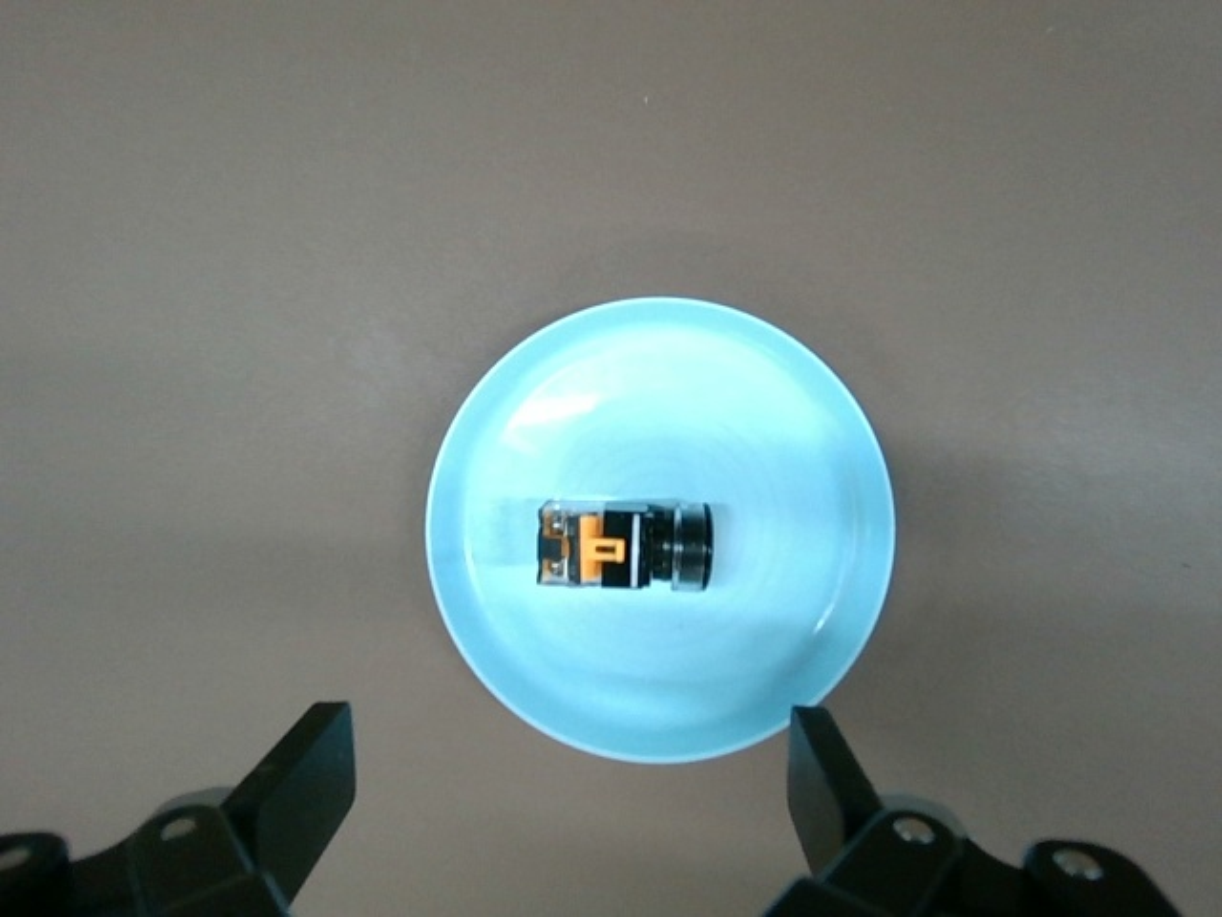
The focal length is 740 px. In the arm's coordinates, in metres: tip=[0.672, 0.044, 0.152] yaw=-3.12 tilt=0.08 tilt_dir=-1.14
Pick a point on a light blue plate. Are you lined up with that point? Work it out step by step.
Light blue plate: at (655, 400)
Going straight down, the gripper lands at: (604, 609)
Error right in the image ≈ 0.024 m
Error up in the image ≈ 0.087 m
Image right, in the arm's axes = (cos(yaw), sin(yaw)) = (cos(-3.12), sin(-3.12)) = (-1.000, -0.022)
Image up, in the arm's axes = (-sin(yaw), cos(yaw)) = (0.022, -1.000)
Move = error right · image right + error up · image up = 0.024 · (-1.000, -0.022) + 0.087 · (0.022, -1.000) = (-0.022, -0.088) m
Target = tip + move = (0.672, 0.044) + (-0.022, -0.088) = (0.650, -0.044) m
Distance to move = √((-0.022)² + (-0.088)²) = 0.091 m
Lined up (within 0.02 m)? 0.091 ≥ 0.02, so no
